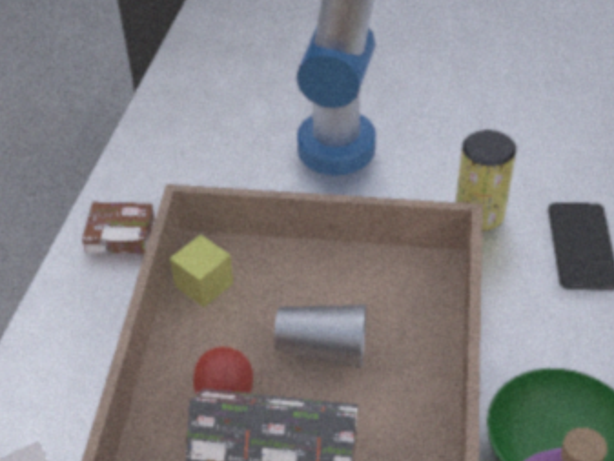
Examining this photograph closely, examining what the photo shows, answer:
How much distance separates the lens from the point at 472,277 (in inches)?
46.83

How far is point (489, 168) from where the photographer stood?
1259 mm

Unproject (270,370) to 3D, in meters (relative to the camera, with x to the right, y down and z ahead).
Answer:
(-0.043, 0.165, 1.191)

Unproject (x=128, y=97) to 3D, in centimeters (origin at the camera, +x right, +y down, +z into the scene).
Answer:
(-51.1, -38.1, 288.9)

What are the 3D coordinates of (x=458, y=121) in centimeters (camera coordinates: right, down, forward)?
(21.6, -15.7, 149.5)

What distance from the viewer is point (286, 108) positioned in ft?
5.007

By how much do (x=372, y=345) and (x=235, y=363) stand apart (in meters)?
0.185

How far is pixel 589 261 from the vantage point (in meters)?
1.292

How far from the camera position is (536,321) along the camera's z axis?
4.064ft

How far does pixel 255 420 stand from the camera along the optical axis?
1015 mm

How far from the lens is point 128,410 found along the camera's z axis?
45.40 inches

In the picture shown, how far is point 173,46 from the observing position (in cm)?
164.3

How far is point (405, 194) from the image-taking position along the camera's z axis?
1.394 metres
